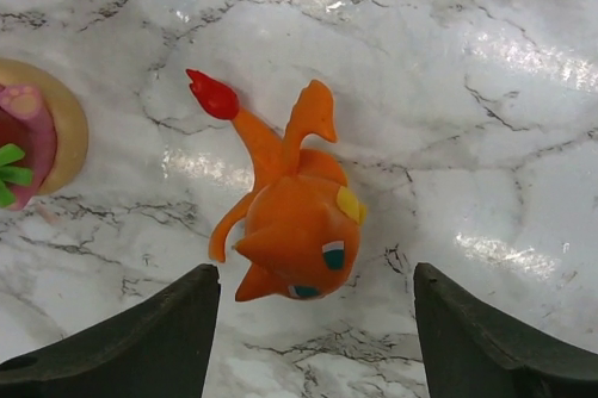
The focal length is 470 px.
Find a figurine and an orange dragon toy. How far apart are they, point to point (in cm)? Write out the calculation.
Figurine: pixel (18, 135), depth: about 15.8 cm
Orange dragon toy: pixel (302, 212), depth: about 13.8 cm
Offset across the image: about 10.2 cm
Depth offset = 15.8 - 13.8 = 2.0 cm
Straight-line distance = sqrt(offset across the image^2 + depth offset^2) = sqrt(10.2^2 + 2.0^2) = 10.4 cm
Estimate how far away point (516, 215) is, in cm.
18.5
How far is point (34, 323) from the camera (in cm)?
22.5
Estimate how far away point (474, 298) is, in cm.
11.1
